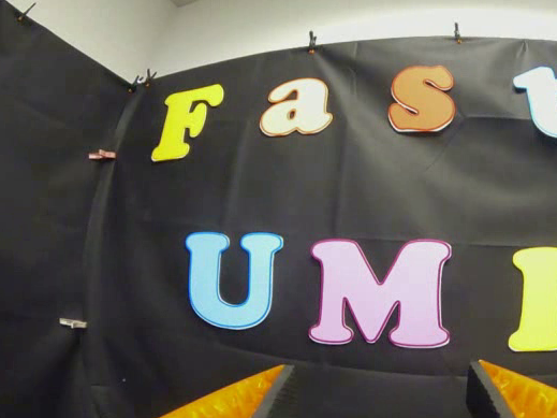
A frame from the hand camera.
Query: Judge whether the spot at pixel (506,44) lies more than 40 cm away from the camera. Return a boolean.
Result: true
